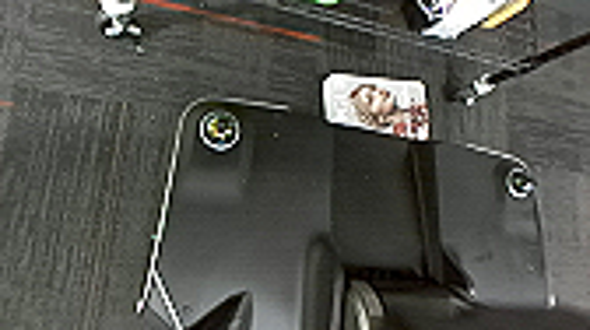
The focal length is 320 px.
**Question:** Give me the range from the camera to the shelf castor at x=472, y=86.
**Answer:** 84.7 centimeters

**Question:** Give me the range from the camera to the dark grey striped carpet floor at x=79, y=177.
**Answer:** 63.3 centimeters

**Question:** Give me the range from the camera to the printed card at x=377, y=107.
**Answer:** 78.8 centimeters

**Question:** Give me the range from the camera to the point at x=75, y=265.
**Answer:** 61.7 centimeters

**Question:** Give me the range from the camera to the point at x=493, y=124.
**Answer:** 95.3 centimeters

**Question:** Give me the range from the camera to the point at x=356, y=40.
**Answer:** 84.5 centimeters

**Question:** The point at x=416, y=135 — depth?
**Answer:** 81.4 centimeters

